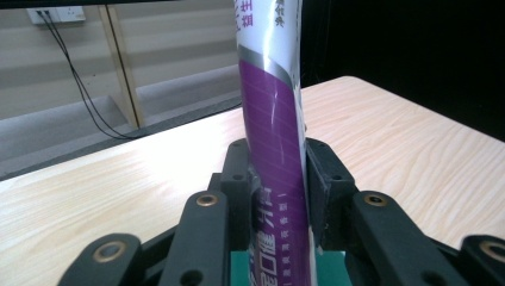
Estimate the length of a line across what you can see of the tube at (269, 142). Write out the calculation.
Physical size ≈ 1.9 cm
Opposite edges: (248, 144), (303, 141)
Size in pixels = sqrt((303 - 248)^2 + (144 - 141)^2) = 55 px
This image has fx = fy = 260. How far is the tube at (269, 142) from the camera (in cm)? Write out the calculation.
Depth = focal length * physical size / size in pixels = 260 * 1.9 / 55 = 9.0 cm
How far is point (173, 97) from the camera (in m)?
1.677
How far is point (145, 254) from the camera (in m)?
0.064
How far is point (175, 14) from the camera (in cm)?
126.1
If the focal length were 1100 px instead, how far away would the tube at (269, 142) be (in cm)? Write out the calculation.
Depth = focal length * physical size / size in pixels = 1100 * 1.9 / 55 = 38.0 cm
